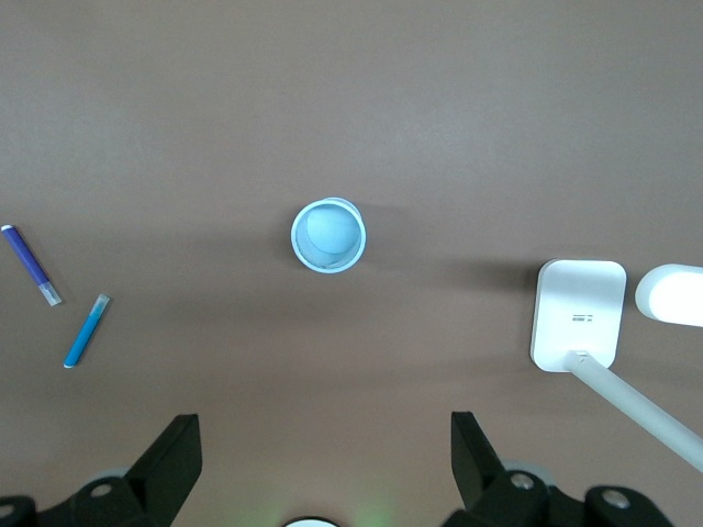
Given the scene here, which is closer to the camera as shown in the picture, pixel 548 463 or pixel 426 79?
pixel 426 79

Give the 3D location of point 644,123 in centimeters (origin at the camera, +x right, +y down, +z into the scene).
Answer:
(38.7, -18.9, 56.2)

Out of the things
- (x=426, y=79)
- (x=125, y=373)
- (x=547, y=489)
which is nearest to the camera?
(x=547, y=489)

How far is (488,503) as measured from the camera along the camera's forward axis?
96 millimetres

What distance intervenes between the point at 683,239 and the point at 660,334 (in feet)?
0.46

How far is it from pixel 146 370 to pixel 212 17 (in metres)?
0.52

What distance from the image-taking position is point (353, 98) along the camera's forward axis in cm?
56.9

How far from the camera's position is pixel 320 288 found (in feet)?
2.04

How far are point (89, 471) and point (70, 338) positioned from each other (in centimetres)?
23.4

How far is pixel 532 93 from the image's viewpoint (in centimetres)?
55.9

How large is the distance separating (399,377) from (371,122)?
1.225ft

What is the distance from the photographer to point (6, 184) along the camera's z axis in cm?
60.9

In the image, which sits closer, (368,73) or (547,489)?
(547,489)

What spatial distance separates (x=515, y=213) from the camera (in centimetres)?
59.2

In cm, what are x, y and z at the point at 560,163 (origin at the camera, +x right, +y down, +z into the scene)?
(28.2, -13.9, 57.6)

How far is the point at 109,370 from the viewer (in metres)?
0.66

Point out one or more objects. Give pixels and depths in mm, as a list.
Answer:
- blue marker (87,331): 640 mm
- white desk lamp (579,313): 598 mm
- blue cup (327,235): 595 mm

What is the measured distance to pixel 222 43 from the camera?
0.56 meters
